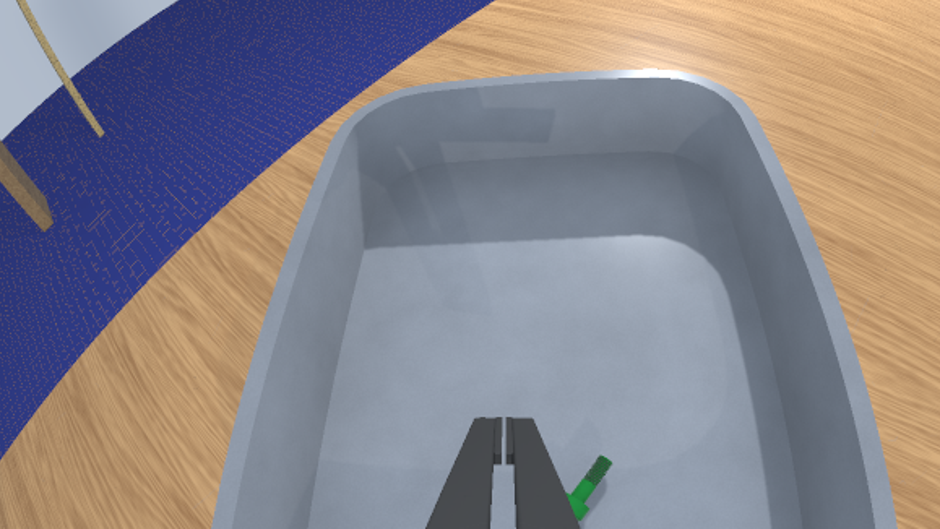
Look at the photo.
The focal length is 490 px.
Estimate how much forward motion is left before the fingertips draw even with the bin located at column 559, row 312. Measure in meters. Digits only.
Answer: 0.055
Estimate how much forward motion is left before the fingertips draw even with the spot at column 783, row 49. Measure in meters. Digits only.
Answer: 0.176
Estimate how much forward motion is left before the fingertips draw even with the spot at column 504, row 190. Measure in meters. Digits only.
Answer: 0.104
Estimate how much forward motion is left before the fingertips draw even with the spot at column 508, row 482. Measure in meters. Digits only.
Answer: 0.012
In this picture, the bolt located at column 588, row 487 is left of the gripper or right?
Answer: right
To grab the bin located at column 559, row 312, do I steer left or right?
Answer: right
